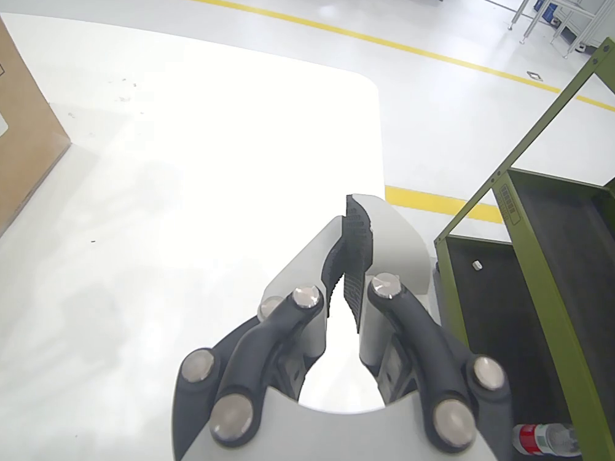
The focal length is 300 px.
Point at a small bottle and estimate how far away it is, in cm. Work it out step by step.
Location: (555, 439)
Endpoints: (547, 423), (547, 454)
Span in the image = 454 - 423 = 31 px
Actual span ≈ 6.3 cm
Depth = focal length * actual span / span in the image = 300 * 6.3 / 31 = 61.0 cm
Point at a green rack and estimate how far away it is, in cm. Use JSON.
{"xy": [583, 318], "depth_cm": 56.4}
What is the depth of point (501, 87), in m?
2.08
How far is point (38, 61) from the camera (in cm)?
39.4
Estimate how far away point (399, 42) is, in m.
2.14
